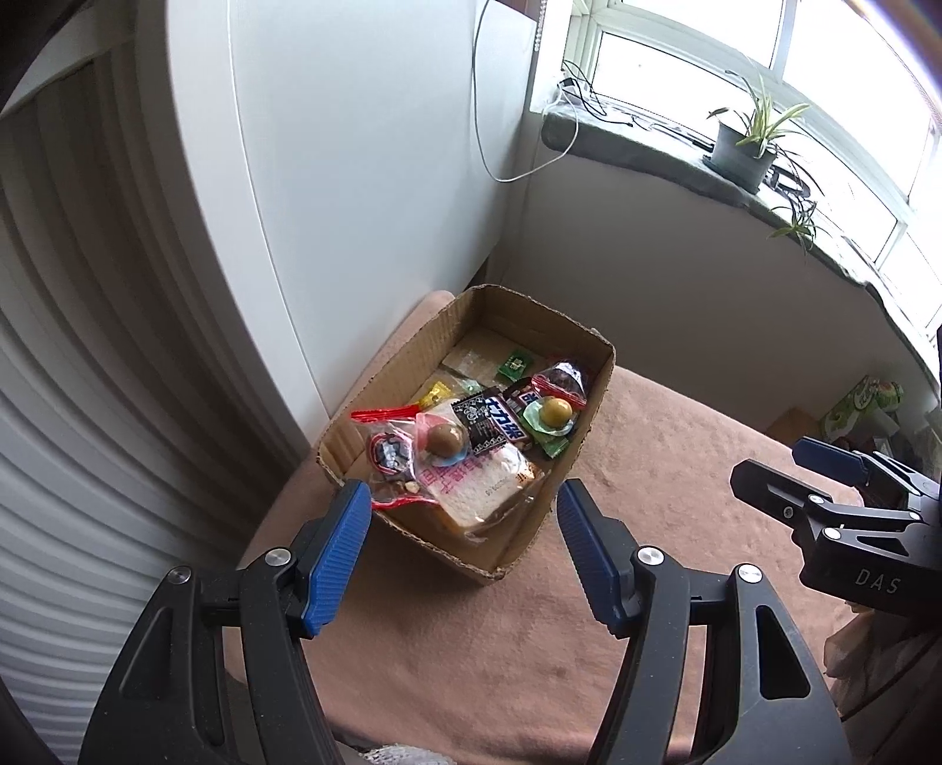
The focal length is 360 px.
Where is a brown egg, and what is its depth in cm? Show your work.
Pixel: (446, 439)
Opposite edges: (427, 440), (464, 440)
Apparent span = 464 - 427 = 37 px
Actual span ≈ 2.9 cm
Distance = focal length * actual span / apparent span = 360 * 2.9 / 37 = 28.2 cm
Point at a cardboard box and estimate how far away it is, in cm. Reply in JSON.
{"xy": [488, 319], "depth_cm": 41.5}
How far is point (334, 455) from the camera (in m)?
0.280
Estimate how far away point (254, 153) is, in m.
0.141
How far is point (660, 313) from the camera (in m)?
0.753
